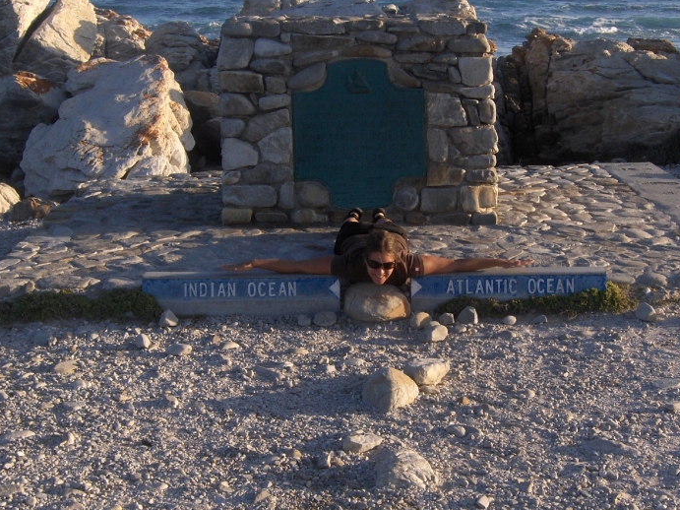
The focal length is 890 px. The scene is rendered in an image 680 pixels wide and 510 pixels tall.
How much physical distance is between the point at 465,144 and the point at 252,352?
8.93ft

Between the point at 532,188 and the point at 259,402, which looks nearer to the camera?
the point at 259,402

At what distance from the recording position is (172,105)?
32.5 feet

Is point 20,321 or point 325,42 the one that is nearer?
point 20,321

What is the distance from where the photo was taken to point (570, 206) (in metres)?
7.57

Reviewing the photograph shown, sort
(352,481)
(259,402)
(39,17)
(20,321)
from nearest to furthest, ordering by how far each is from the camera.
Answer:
(352,481)
(259,402)
(20,321)
(39,17)

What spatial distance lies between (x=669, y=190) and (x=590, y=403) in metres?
4.47

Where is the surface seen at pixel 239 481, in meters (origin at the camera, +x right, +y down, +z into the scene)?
(-0.42, 0.95, 3.76)

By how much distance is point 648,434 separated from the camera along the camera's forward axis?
402cm

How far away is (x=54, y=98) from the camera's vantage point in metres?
10.6

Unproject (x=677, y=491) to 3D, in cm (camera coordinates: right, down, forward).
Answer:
(138, 97, 357)

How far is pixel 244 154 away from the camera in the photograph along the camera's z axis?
22.4ft

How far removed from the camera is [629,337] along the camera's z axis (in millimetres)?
5080

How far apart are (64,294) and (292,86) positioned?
2.35 m

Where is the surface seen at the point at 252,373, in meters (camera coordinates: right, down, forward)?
(-0.46, 0.63, 4.74)

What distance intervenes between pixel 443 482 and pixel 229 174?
12.4ft

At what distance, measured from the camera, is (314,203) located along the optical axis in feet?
22.8

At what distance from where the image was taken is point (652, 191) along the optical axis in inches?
320

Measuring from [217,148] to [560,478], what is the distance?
26.3 ft

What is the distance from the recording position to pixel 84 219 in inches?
287

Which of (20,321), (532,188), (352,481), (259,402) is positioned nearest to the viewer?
(352,481)

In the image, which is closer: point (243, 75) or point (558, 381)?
point (558, 381)

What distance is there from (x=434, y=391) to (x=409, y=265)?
118 cm
